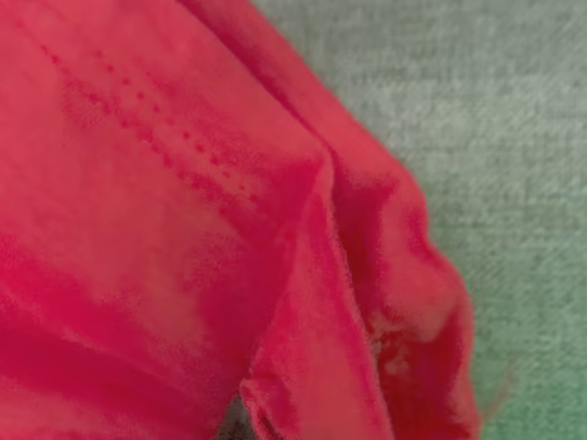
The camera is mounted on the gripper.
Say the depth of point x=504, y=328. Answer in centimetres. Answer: It's about 8.2 centimetres away.
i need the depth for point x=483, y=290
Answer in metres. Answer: It's about 0.082 metres away.
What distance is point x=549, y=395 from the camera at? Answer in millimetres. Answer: The depth is 81 millimetres.
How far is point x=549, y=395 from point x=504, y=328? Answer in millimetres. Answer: Around 11 millimetres, point to point.
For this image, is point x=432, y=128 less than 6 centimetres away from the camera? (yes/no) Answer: No.
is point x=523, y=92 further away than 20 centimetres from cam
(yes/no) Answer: No.
